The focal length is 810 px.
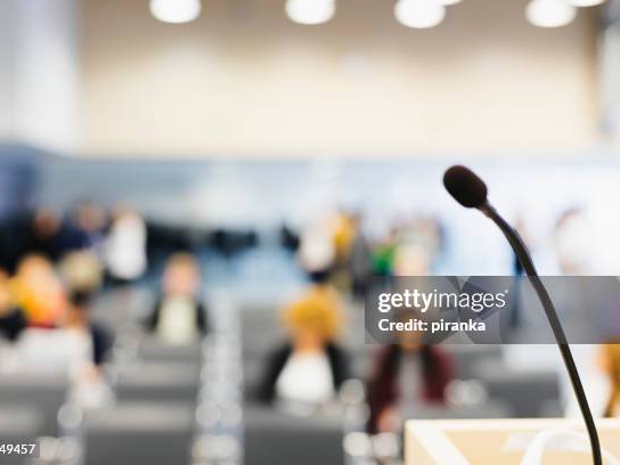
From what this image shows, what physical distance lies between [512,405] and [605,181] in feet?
22.0

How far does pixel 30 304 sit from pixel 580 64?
6829mm

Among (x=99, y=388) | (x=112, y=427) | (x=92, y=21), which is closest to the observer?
(x=112, y=427)

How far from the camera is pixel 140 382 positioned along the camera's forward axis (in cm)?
408

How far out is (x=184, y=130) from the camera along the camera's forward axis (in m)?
9.20

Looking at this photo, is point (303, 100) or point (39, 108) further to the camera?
point (303, 100)

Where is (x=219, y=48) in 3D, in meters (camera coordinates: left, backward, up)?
(1.04, -9.23, 2.11)

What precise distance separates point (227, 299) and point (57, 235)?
2.42 meters

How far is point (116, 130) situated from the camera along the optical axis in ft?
30.2

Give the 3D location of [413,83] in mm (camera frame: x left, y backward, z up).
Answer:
(-1189, -9325, 1714)

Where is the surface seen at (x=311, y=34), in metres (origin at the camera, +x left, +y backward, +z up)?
(-0.02, -9.31, 2.28)

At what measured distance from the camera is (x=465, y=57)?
369 inches

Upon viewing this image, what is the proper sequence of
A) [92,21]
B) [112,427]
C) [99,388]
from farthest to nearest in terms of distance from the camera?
[92,21], [99,388], [112,427]

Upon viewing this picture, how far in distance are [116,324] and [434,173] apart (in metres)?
4.84

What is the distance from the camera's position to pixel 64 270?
9.27 metres

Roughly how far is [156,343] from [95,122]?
15.0 ft

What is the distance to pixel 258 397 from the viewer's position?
14.3 feet

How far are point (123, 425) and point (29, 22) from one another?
17.1ft

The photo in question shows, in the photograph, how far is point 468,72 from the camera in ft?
30.8

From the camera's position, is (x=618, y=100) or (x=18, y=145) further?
(x=618, y=100)

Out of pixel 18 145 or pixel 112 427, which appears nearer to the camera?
pixel 112 427

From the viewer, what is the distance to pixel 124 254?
1020cm

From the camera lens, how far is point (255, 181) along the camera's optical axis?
35.5 feet
